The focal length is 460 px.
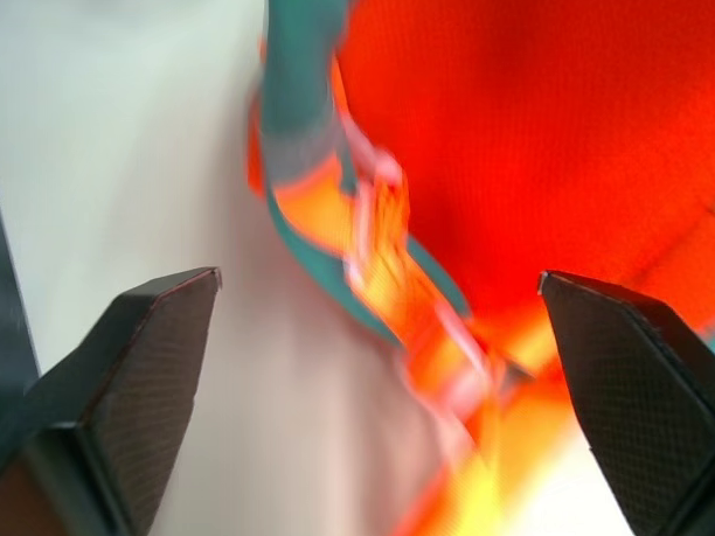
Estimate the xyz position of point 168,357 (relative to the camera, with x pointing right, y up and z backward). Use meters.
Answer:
(-0.031, -0.015, -0.075)

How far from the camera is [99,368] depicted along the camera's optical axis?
2.36 inches

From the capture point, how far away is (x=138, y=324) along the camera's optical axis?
67 mm

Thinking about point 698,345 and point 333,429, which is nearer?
point 698,345

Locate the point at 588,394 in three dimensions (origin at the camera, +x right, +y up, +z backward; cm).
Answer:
(4.2, -2.3, -8.3)

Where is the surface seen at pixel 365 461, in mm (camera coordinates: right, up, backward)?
(3, -76, -180)

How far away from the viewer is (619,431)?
0.240 ft

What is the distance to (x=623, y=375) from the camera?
0.07 metres

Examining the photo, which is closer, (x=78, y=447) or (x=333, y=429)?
(x=78, y=447)

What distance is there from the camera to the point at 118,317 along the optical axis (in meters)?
0.07

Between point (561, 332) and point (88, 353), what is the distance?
0.09 metres

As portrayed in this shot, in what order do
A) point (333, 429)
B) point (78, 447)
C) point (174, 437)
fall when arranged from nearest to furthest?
1. point (78, 447)
2. point (174, 437)
3. point (333, 429)

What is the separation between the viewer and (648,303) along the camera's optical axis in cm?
7.5

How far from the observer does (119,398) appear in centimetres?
6.0

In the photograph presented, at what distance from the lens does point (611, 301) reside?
0.254 ft

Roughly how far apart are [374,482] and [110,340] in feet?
0.45

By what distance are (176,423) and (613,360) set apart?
74mm

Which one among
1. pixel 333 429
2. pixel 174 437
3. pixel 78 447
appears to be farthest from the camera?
pixel 333 429

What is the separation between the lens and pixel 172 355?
0.252 feet

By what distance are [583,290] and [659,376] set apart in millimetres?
25

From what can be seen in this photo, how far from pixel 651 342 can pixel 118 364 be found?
7.5cm

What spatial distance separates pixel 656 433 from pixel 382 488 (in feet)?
0.42
